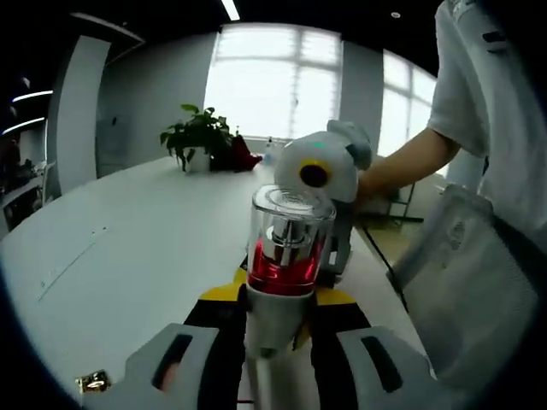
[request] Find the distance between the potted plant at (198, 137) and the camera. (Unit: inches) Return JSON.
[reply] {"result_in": 28.5}
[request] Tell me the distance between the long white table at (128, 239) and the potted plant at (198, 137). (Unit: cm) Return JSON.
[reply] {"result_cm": 59.4}
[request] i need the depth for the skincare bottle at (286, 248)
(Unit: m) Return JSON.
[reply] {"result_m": 0.080}
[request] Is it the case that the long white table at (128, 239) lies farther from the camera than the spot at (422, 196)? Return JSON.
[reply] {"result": false}
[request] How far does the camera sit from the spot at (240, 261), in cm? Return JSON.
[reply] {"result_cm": 28.0}
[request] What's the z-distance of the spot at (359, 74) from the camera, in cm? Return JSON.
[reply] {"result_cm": 184.9}
